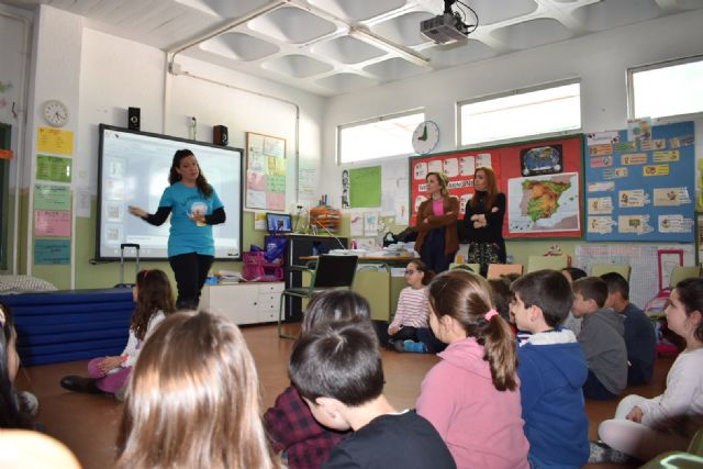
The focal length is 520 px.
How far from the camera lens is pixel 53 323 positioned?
147 inches

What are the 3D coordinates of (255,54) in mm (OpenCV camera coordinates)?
(-1030, -1931, 5625)

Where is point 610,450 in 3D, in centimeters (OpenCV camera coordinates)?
(96, 81, 196)

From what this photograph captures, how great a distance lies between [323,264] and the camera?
4711 mm

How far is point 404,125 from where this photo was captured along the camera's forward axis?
641cm

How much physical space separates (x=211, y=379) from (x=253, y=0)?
4.46m

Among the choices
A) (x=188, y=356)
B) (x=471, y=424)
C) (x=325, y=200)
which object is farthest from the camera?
(x=325, y=200)

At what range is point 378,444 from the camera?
0.84 m

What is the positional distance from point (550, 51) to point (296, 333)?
377 centimetres

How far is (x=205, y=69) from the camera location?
5812 millimetres

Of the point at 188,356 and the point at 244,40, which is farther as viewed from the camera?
the point at 244,40

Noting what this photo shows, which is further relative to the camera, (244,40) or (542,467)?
(244,40)

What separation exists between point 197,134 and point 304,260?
72.4 inches

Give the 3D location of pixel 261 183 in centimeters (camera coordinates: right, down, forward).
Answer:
(-107, -61, 629)

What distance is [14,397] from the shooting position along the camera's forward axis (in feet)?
2.61

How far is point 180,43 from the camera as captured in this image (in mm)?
5270

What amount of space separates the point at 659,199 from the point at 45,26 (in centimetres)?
547

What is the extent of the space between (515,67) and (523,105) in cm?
41

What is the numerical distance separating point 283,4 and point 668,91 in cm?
342

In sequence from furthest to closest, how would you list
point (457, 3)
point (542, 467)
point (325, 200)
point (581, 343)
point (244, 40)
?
point (325, 200), point (244, 40), point (457, 3), point (581, 343), point (542, 467)

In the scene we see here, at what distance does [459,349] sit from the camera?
1.32 m

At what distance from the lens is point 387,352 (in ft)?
14.1

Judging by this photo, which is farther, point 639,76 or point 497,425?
point 639,76
